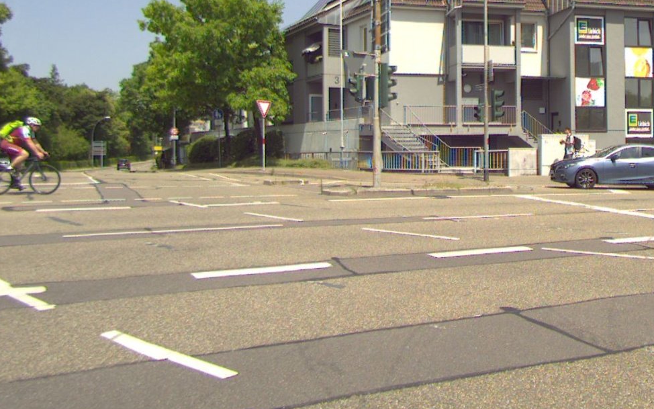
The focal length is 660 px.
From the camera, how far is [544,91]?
32912 mm

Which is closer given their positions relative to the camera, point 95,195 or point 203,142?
point 95,195

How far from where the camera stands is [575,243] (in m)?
8.94

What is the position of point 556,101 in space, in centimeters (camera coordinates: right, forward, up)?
(1156, 3181, 491)

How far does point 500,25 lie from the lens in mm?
32552

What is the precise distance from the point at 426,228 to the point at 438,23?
23.7 meters

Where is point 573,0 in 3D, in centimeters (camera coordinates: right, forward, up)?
(1182, 2989, 939)

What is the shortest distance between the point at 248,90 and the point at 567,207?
2291 cm

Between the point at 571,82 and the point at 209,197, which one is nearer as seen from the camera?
the point at 209,197

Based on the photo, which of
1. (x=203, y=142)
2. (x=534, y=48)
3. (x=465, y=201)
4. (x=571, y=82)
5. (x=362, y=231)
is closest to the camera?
(x=362, y=231)

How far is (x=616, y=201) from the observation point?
14618mm

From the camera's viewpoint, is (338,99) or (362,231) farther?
(338,99)

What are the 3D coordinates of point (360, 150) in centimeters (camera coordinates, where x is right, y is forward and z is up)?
(163, 3109, 246)

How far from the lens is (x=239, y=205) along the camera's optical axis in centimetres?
1326

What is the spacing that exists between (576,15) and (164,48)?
22730mm

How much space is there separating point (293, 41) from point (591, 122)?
58.9 ft

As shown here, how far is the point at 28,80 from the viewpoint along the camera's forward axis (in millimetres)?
82386

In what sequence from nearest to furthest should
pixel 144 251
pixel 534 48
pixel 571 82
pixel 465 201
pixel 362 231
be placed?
pixel 144 251 < pixel 362 231 < pixel 465 201 < pixel 571 82 < pixel 534 48

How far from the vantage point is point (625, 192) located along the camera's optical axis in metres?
16.9

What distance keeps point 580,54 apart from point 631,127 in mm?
4723

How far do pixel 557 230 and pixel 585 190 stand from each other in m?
8.29

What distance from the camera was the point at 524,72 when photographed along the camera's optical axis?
32724 millimetres

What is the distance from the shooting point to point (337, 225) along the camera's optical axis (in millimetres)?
10670
